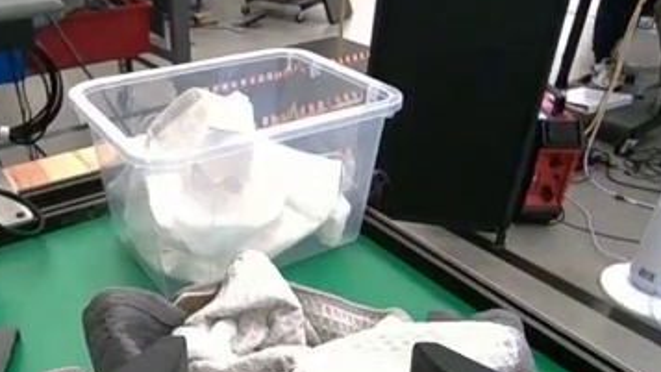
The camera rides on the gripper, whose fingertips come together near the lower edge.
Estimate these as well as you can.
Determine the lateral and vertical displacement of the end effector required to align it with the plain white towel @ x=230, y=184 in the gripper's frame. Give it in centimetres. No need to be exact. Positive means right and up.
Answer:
[-3, -6]
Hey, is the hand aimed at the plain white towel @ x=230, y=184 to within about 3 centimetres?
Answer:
nope
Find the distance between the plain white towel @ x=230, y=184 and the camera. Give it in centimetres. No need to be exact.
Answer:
49
